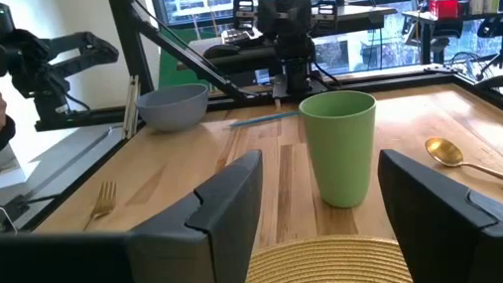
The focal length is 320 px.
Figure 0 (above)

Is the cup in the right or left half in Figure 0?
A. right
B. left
A.
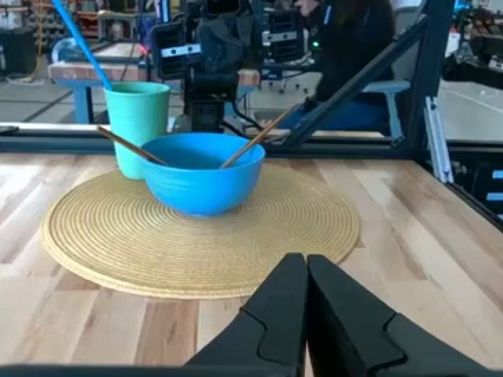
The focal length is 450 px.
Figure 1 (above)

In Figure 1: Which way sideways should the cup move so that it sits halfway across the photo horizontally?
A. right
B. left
A.
